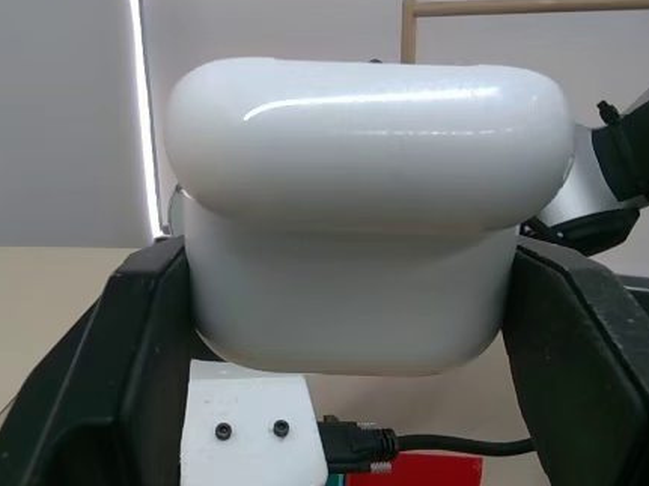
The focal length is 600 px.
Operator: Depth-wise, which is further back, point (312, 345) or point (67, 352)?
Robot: point (312, 345)
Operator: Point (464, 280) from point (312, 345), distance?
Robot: 1.0 inches
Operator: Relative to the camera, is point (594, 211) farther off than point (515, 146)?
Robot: yes
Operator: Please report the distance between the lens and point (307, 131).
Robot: 2.8 inches
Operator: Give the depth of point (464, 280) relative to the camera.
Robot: 3.5 inches
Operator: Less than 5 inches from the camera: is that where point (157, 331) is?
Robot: yes
